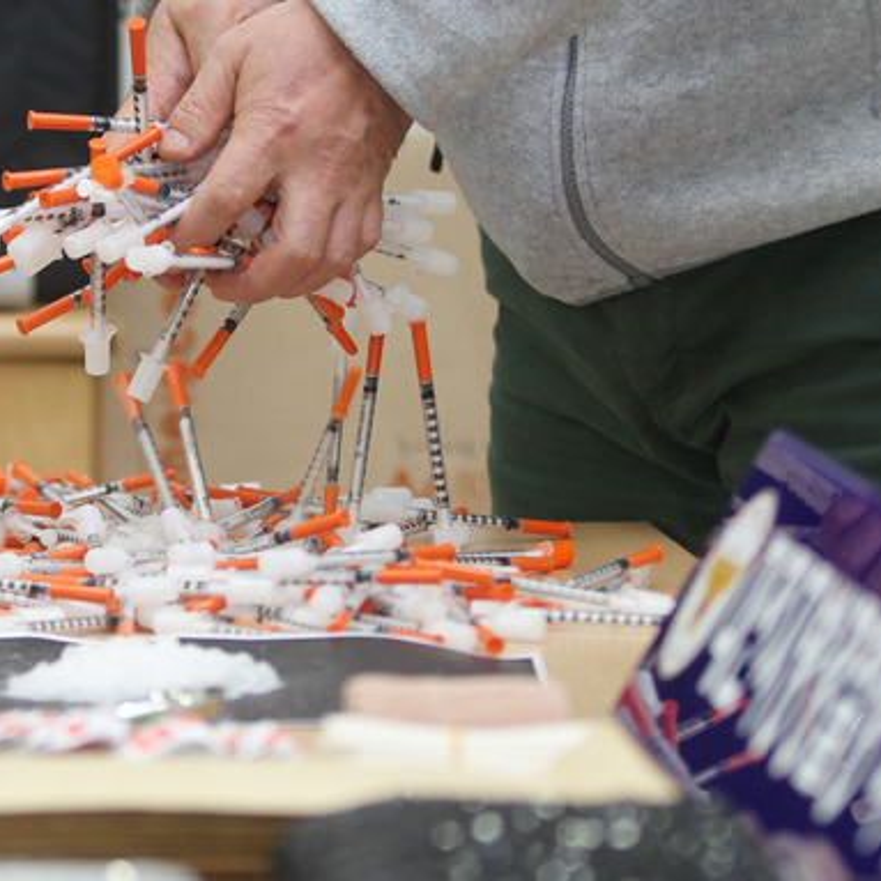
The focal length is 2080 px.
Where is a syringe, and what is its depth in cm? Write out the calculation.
Pixel: (189, 440)
Endpoints: (173, 362), (208, 521)
Size in pixels = sqrt((208 - 173)^2 + (521 - 362)^2) = 163 px
Physical size: about 10.5 cm
Depth = focal length * physical size / size in pixels = 2080 * 10.5 / 163 = 134.0 cm
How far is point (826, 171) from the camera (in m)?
1.27
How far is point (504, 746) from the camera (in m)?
0.81
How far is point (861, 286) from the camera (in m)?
1.31
